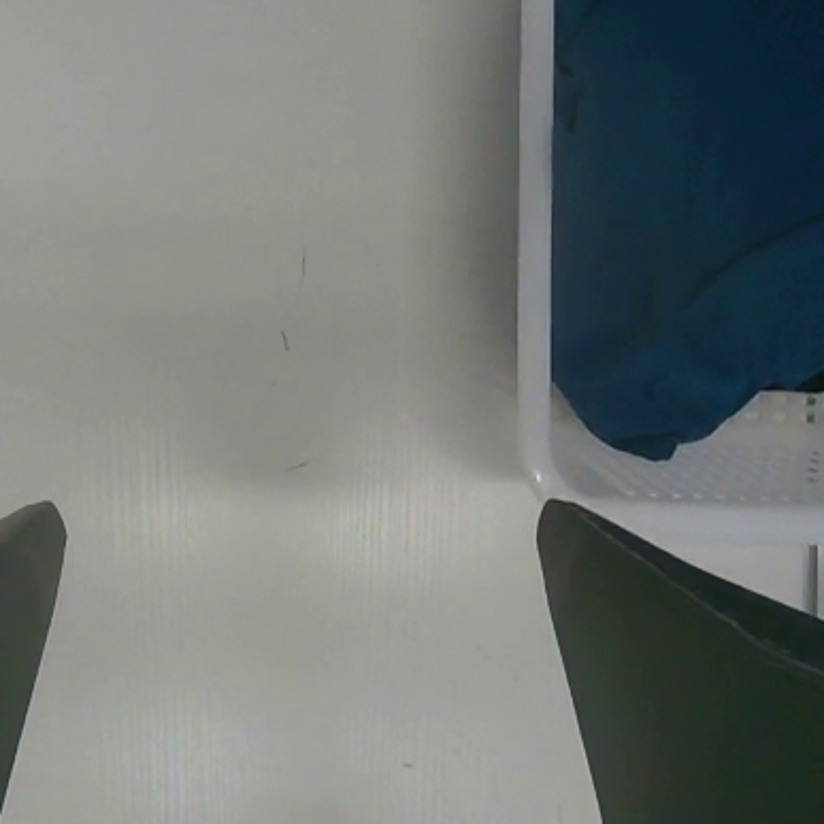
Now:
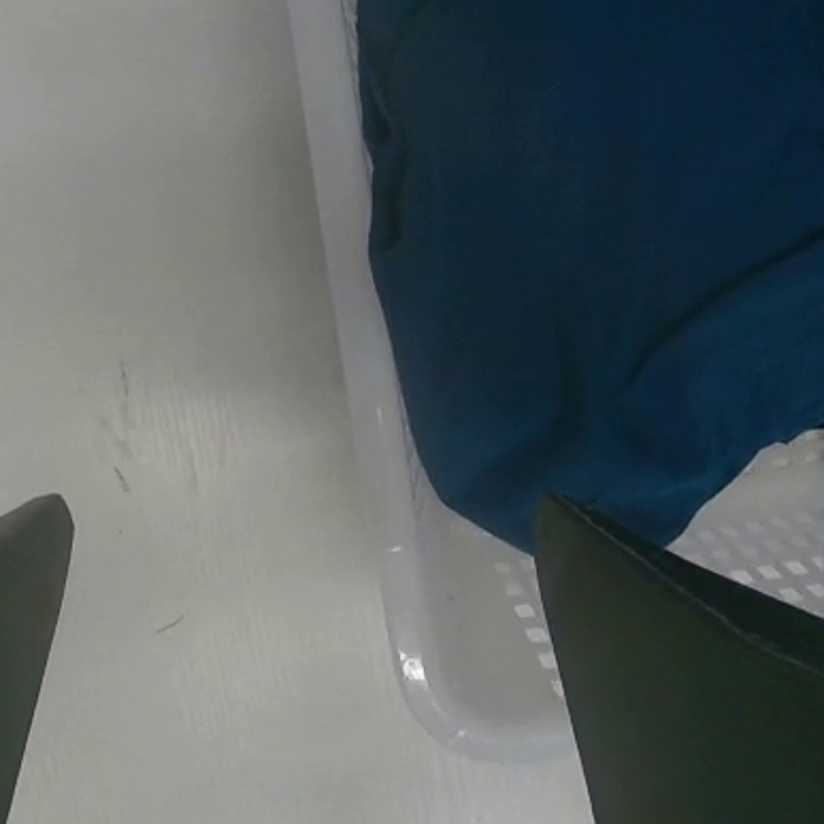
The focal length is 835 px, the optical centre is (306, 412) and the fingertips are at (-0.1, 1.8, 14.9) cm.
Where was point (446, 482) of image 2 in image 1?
[559, 338]
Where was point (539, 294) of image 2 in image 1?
[635, 226]
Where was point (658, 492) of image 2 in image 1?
[700, 387]
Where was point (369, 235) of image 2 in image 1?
[551, 131]
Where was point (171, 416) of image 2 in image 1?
[333, 298]
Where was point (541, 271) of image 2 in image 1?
[639, 210]
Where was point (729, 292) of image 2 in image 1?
[763, 248]
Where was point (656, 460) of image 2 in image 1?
[702, 362]
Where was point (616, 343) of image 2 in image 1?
[683, 272]
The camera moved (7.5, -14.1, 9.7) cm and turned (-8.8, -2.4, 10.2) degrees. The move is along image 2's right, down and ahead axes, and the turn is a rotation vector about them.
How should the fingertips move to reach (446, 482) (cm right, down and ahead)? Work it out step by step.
Match in image 1: (559, 338)
Lens distortion: small
Corrected for the turn = (559, 338) rotated by (8.8, 2.4, -10.2) degrees = (576, 155)
Shift in y = 155 - 482 = -327 px
Pixels from centre = 155 - 412 = -257 px
Depth = (focal length * move down - pixels from centre * move ahead) / shift = (835 * (-14.1) - (-257) * 9.7) / (-327) = (-11773.5 - (-2492.9)) / (-327) = -9280.6 / (-327) = 28.4 cm
Right of the camera = (x - centre x) * depth / focal length = (446 - 306) * 28.4 / 835 = 4.8 cm
Down from the camera = (y - centre y) * depth / focal length = (482 - 412) * 28.4 / 835 = 2.4 cm
Offset = (right, down, depth) - fingertips = (4.8, 2.4, 28.4) - (-0.1, 1.8, 14.9) = (4.9, 0.6, 13.5) cm
If I closed now, would that point be between the fingertips? no
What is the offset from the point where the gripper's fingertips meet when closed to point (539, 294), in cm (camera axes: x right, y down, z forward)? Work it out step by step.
Match in image 1: (635, 226)
Lens distortion: small
Corrected for the turn = (635, 226) rotated by (8.8, 2.4, -10.2) degrees = (642, 17)
Shift in y = 17 - 294 = -277 px
Pixels from centre = 17 - 412 = -395 px
Depth = (focal length * move down - pixels from centre * move ahead) / shift = (835 * (-14.1) - (-395) * 9.7) / (-277) = (-11773.5 - (-3831.5)) / (-277) = -7942 / (-277) = 28.7 cm
Right of the camera = (x - centre x) * depth / focal length = (539 - 306) * 28.7 / 835 = 8.0 cm
Down from the camera = (y - centre y) * depth / focal length = (294 - 412) * 28.7 / 835 = -4.1 cm
Offset = (right, down, depth) - fingertips = (8.0, -4.1, 28.7) - (-0.1, 1.8, 14.9) = (8.1, -5.9, 13.8) cm
If I closed now, would that point be between the fingertips? no
